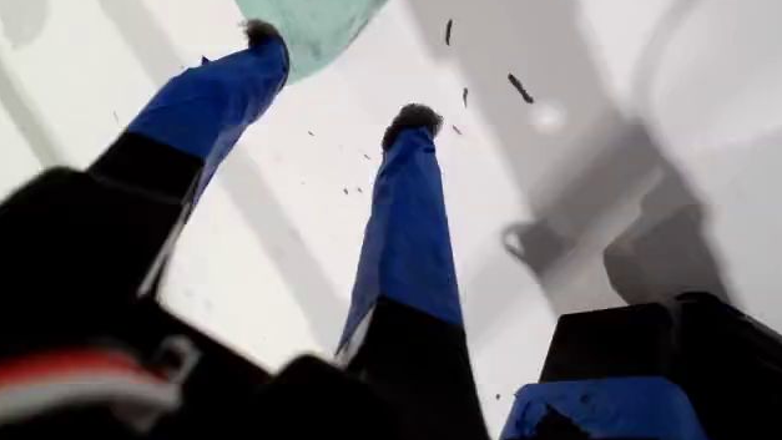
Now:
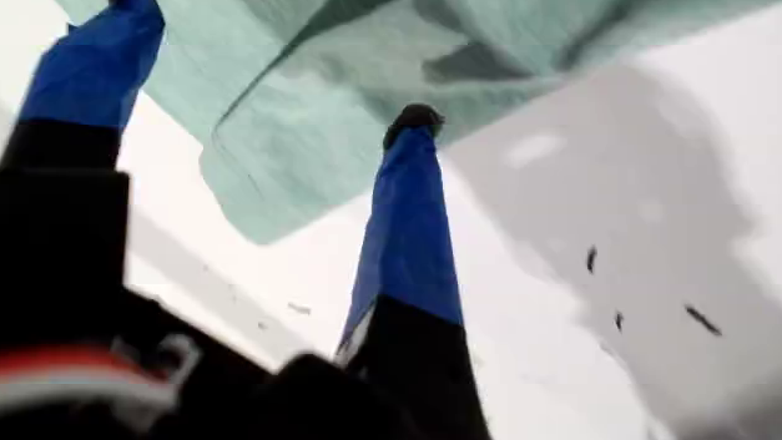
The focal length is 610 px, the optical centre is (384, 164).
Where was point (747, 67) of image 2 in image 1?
out of view
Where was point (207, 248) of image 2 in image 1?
[203, 32]
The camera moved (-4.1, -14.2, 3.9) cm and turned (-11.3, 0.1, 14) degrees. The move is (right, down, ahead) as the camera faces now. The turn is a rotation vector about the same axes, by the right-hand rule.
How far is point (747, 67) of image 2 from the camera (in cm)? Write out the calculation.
Same point in image 1: out of view, so can't triangulate
Estimated depth ≈ 14.3 cm
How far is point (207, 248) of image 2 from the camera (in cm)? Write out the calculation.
Same point in image 1: (203, 32)
Lens distortion: small
Without the rotation = (203, 32) rotated by (11.3, -0.1, -14) degrees = (148, -48)
Shift in y = -48 - 248 = -296 px
Pixels from centre = -48 - 164 = -212 px
Depth = (focal length · move down - pixels from centre · move ahead) / shift = (610 · (-14.2) - (-212) · 3.9) / (-296) = (-8662 - (-826.8)) / (-296) = -7835.2 / (-296) = 26.5 cm
